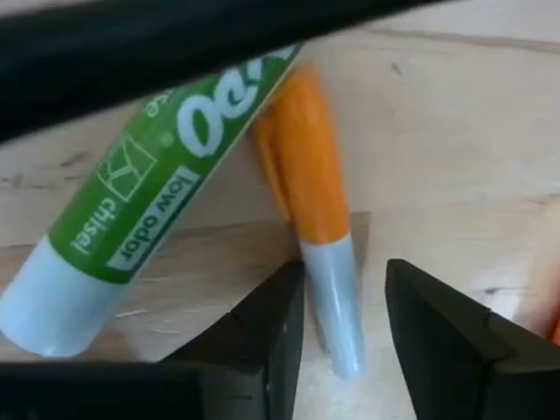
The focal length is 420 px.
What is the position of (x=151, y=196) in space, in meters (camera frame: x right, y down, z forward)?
(-0.022, -0.002, 0.072)

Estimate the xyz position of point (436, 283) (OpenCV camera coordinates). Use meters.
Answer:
(0.034, 0.016, 0.087)

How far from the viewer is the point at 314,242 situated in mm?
100

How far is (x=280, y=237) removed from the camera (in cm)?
10.2

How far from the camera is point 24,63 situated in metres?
0.066

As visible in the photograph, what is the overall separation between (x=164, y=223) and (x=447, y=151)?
74mm

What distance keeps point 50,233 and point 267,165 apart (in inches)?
1.73

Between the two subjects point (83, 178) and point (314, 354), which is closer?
point (83, 178)

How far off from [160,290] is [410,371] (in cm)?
5.9

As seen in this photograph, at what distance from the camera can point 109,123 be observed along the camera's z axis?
8.2cm

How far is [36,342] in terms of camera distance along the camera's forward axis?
7.7 cm

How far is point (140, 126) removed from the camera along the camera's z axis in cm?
7.2

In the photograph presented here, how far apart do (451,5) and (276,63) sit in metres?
0.048

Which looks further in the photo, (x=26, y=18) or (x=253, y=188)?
(x=253, y=188)

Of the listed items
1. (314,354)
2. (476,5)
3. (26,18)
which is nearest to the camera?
(26,18)

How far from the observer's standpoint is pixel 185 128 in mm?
70

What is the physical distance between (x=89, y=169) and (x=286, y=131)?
40 mm

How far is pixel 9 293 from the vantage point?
0.256 feet

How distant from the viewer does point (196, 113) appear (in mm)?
70

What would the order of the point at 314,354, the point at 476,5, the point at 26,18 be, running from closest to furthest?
the point at 26,18 → the point at 476,5 → the point at 314,354

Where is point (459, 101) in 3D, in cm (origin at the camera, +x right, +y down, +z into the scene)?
(4.5, -2.7, 10.1)

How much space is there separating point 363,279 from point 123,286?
64 millimetres
